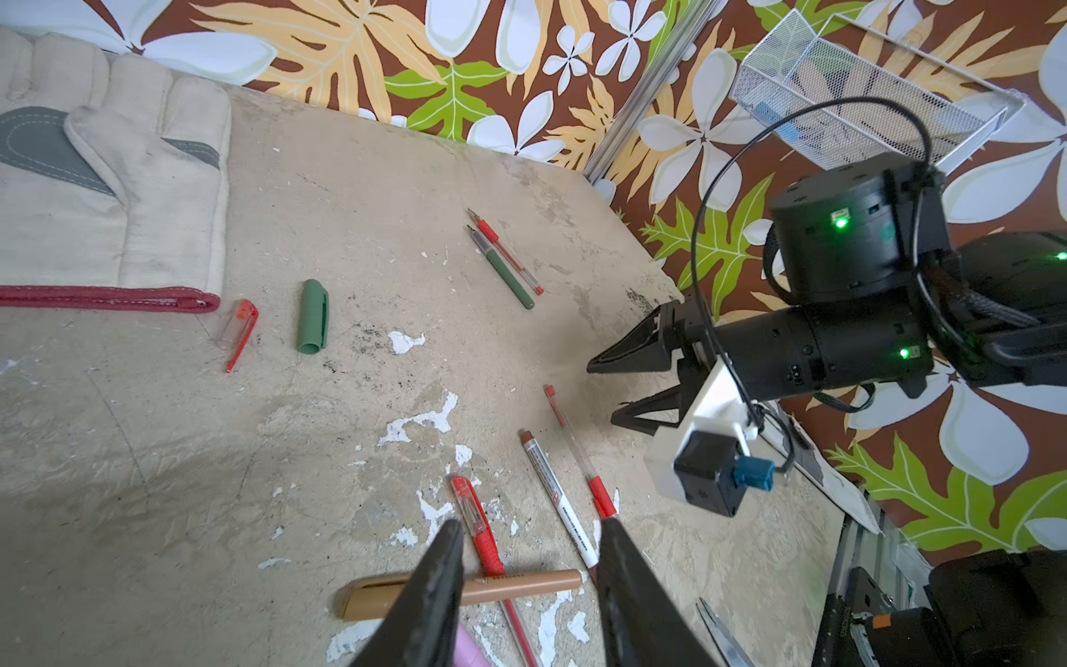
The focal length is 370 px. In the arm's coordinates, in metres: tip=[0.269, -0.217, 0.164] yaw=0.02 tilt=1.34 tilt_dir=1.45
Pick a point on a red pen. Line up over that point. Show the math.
Red pen: pixel (507, 254)
Going straight down, the gripper lands at: (377, 651)
Error right in the picture ≈ 0.045 m
Error up in the picture ≈ 0.354 m
Picture right, in the arm's axes = (cos(yaw), sin(yaw)) = (cos(0.02), sin(0.02)) = (1.000, 0.020)
Picture up, in the arm's axes = (-sin(yaw), cos(yaw)) = (-0.020, 1.000)
Move = error right × picture right + error up × picture up = 0.045 × (1.000, 0.020) + 0.354 × (-0.020, 1.000) = (0.038, 0.355) m
Goal = tip + move = (0.269, -0.217) + (0.038, 0.355) = (0.307, 0.138) m
Distance to move = √(0.038² + 0.355²) = 0.357 m
Lined up before moving (within 0.02 m)? 0.357 ≥ 0.02, so no
